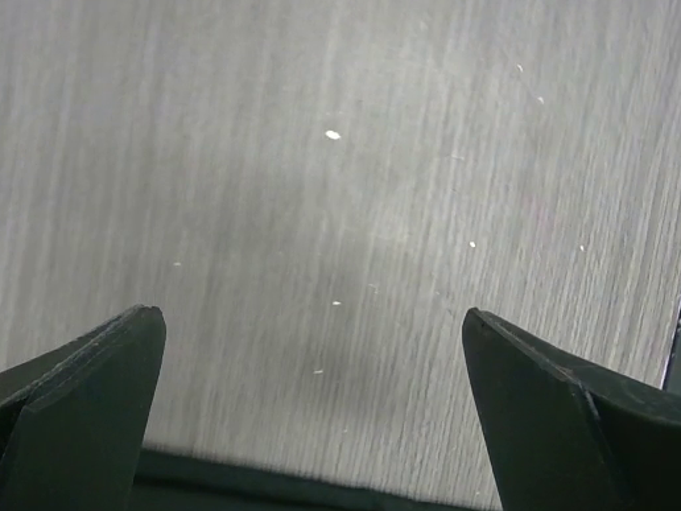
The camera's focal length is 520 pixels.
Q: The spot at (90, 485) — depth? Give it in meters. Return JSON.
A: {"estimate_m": 0.100}
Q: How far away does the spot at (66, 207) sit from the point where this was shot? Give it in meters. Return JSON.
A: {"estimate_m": 0.239}
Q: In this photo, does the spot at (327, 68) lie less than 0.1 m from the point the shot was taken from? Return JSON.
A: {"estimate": false}
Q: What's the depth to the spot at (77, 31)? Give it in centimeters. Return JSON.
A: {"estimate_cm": 23.5}
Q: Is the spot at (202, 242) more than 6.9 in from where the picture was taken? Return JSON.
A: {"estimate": true}
